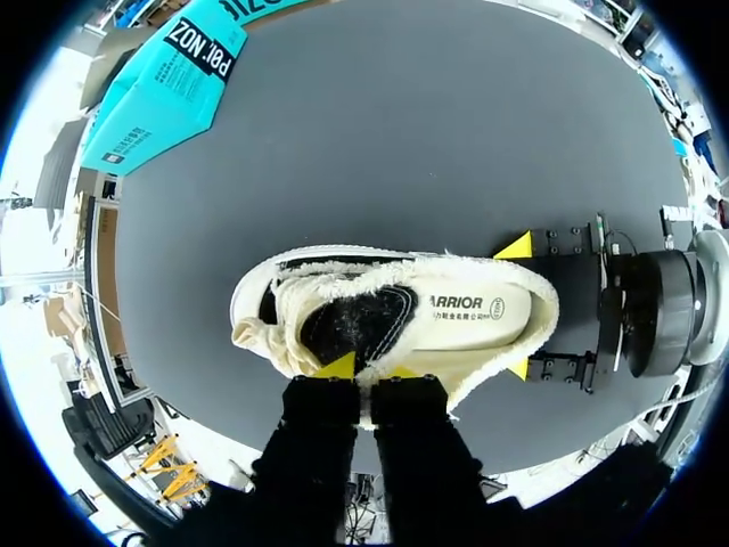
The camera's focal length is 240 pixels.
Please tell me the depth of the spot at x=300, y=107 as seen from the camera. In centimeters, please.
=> 21.5
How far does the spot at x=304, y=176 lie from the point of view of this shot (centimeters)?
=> 21.4
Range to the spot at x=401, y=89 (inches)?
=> 7.7
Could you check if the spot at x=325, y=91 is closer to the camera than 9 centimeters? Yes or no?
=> No.
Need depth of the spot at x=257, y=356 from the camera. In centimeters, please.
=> 23.0
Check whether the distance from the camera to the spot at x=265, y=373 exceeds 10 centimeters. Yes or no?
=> Yes.
